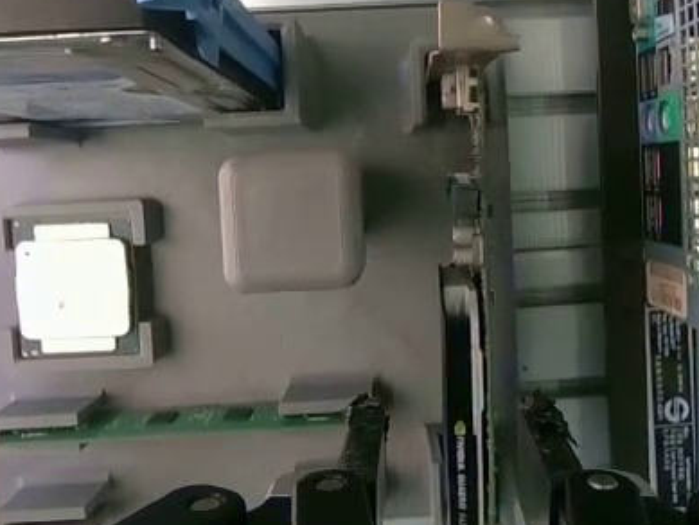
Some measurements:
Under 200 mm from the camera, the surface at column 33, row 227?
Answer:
nope
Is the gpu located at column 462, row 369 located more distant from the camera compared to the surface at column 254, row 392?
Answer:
nope
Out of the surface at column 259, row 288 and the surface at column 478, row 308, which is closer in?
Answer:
the surface at column 259, row 288
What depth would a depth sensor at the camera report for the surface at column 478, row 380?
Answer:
around 215 mm
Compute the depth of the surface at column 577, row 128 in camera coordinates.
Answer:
around 282 mm
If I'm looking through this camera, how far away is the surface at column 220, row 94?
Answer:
around 212 mm
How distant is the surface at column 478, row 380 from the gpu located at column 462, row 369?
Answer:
around 6 mm
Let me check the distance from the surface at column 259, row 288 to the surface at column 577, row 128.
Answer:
around 183 mm
